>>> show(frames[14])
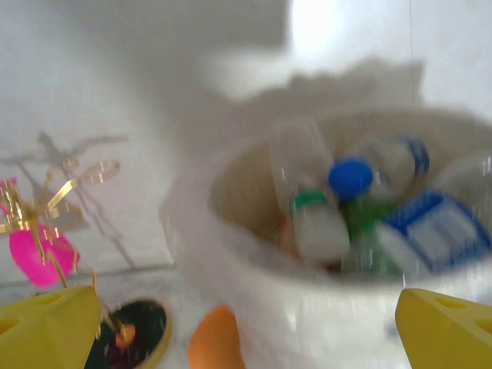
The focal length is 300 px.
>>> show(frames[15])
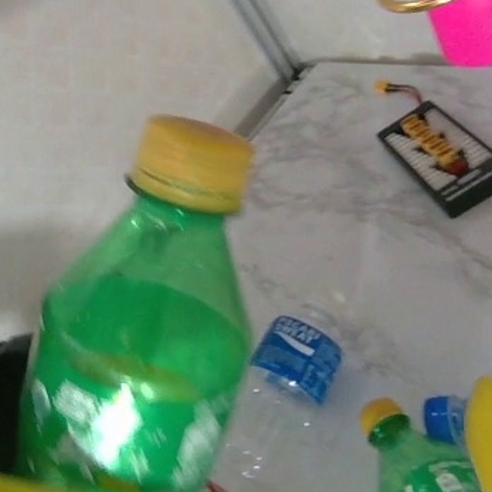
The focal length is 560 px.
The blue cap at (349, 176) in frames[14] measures 33mm across.
